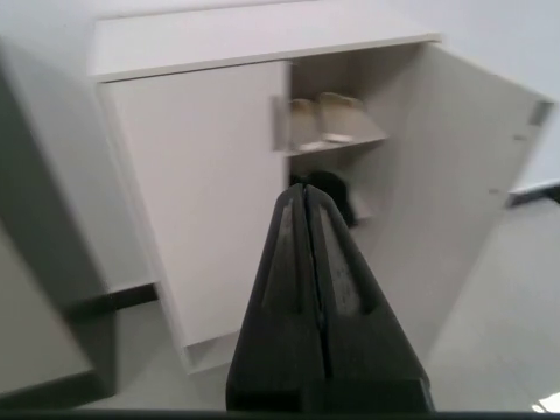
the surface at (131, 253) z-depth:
107.6 cm
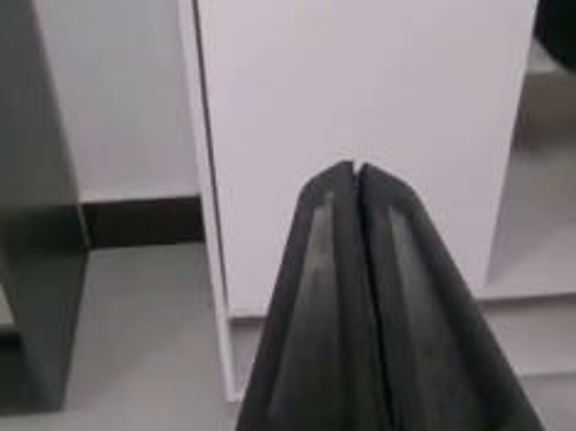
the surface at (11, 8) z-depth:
82.2 cm
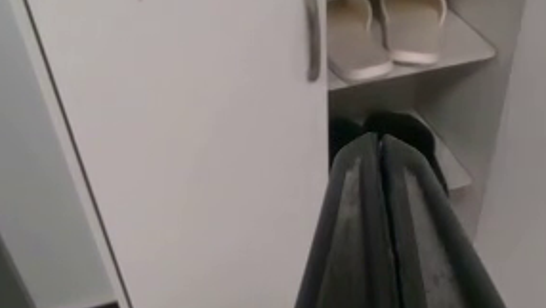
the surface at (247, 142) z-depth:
71.8 cm
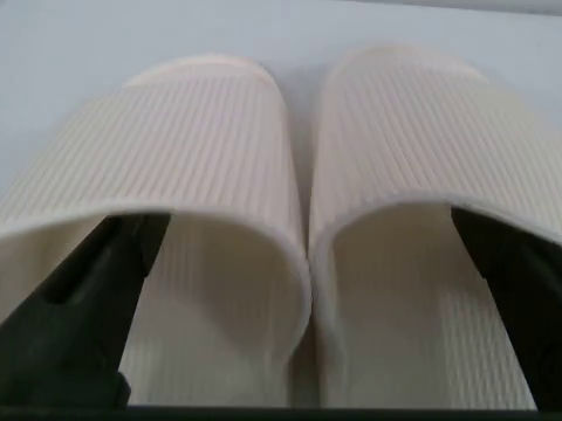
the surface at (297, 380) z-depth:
18.1 cm
